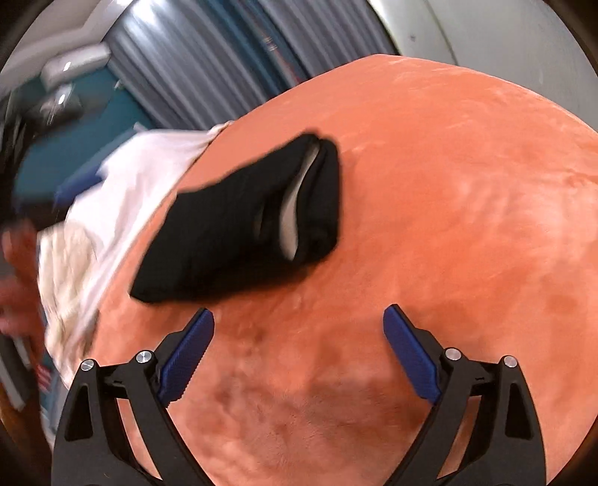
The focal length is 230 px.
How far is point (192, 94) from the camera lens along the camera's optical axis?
66.13 inches

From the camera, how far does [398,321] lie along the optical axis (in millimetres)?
92

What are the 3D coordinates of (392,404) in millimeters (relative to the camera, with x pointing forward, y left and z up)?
(79, -44, -74)

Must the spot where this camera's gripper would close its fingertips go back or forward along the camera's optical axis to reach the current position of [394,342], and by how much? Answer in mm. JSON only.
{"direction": "back", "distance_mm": 38}

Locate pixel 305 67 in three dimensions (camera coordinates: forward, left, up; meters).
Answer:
(1.497, -0.063, 1.477)

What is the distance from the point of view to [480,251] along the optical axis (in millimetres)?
101

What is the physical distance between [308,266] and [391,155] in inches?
5.59

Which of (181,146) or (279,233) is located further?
(181,146)

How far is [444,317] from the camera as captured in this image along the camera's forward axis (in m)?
0.094

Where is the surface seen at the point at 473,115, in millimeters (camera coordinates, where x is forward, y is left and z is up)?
(180, -211, 154)

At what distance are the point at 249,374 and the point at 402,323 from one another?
10.2 centimetres

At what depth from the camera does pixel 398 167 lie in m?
0.189

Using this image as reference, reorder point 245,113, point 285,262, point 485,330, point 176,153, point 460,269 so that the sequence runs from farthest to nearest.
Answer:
point 245,113
point 176,153
point 285,262
point 460,269
point 485,330

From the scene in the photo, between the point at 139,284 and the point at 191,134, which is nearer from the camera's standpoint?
the point at 139,284

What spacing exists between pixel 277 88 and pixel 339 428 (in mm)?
2147

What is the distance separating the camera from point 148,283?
0.811 feet

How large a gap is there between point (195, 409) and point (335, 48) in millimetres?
2148

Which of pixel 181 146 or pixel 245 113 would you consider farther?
pixel 245 113

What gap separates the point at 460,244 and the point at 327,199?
0.108 metres

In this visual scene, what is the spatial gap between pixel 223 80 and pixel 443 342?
227.1cm

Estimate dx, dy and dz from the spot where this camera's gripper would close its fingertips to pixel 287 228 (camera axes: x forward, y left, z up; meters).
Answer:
(0.042, 0.009, 0.048)

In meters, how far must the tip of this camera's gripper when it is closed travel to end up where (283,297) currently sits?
0.036

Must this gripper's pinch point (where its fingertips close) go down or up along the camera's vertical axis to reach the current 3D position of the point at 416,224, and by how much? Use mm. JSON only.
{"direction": "up", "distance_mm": 50}

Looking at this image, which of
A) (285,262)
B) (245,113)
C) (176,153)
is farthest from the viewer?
(245,113)

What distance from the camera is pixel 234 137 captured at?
2.686 ft

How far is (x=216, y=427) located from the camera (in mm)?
106

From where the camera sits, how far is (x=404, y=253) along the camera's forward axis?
132mm
